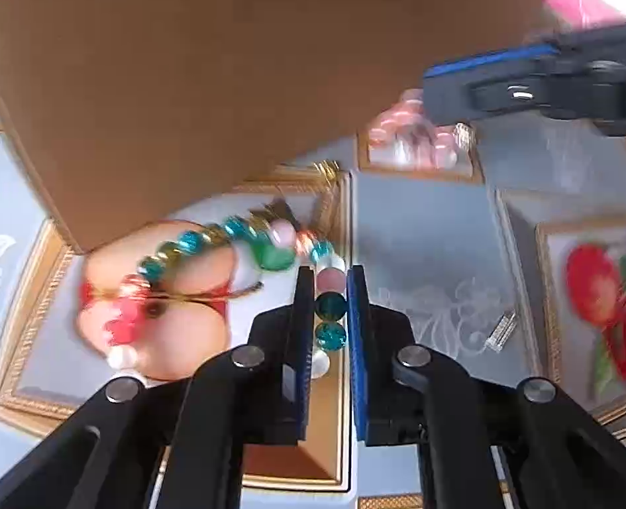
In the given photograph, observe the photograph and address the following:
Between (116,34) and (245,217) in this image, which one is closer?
(116,34)

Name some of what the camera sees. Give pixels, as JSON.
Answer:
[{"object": "multicolored bracelet", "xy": [235, 228]}]

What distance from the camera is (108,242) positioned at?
156mm

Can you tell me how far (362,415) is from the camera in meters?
0.074

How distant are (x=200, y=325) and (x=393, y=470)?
0.295ft

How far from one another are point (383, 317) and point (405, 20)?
0.395 feet

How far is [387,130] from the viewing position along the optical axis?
20.8 centimetres

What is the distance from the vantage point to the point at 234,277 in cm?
16.3

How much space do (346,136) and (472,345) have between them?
0.118 m

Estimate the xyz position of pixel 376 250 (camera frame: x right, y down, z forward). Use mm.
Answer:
(28, -2, 179)

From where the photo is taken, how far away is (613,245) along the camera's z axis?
0.200 metres

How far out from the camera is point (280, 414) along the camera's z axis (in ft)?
0.237

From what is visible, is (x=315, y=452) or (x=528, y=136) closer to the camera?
(x=315, y=452)

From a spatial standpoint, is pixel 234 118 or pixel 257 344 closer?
pixel 257 344

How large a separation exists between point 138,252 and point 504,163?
20.6cm

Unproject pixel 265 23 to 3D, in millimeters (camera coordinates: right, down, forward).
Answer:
(-15, -69, 109)

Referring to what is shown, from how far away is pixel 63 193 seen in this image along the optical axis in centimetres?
11.8

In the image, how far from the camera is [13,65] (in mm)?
71
